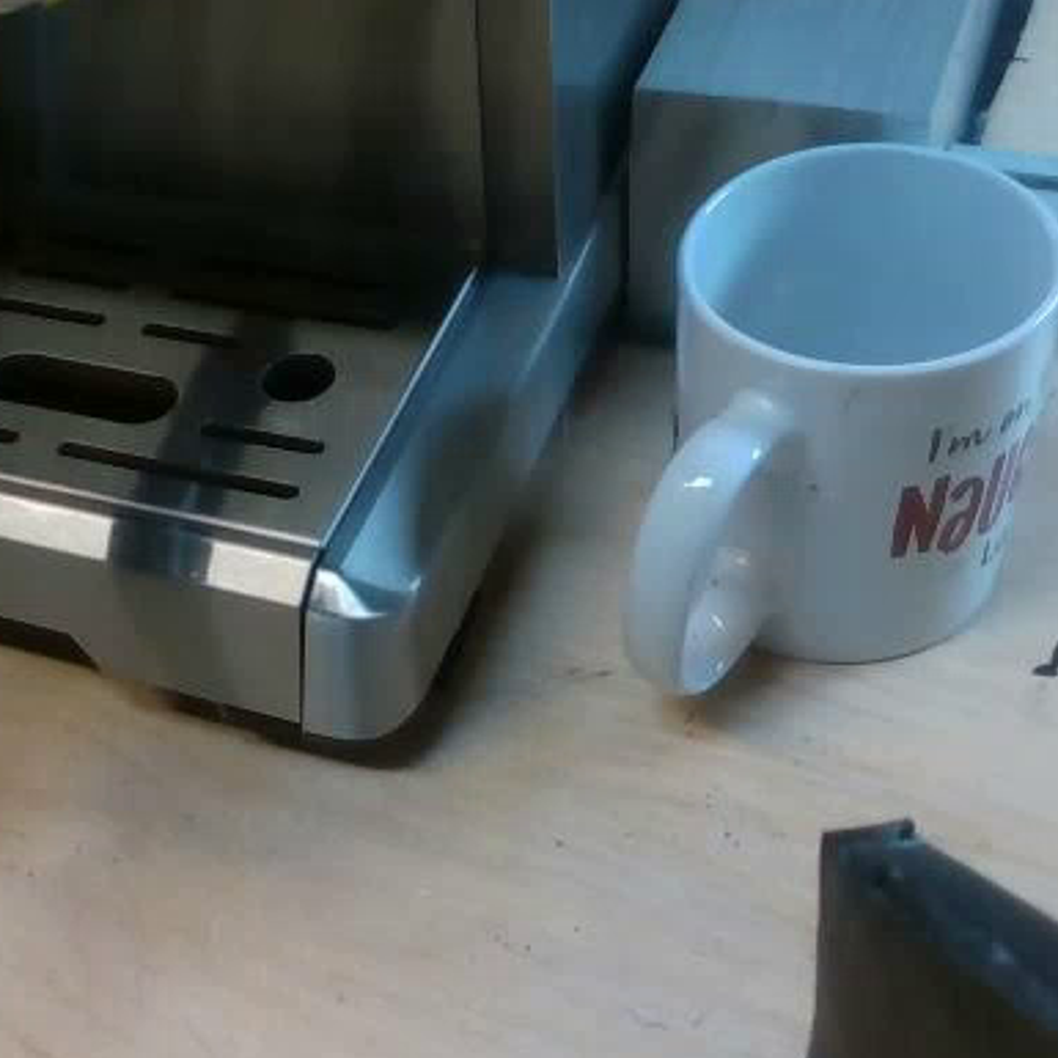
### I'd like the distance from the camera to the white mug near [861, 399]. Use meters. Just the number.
0.351

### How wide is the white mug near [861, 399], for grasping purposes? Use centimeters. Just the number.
7.7

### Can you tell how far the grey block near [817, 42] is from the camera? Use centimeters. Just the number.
45.3

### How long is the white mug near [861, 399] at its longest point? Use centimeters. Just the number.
12.3

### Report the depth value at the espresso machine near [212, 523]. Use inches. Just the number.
15.7

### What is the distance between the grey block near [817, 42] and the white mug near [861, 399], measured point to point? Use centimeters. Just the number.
15.1

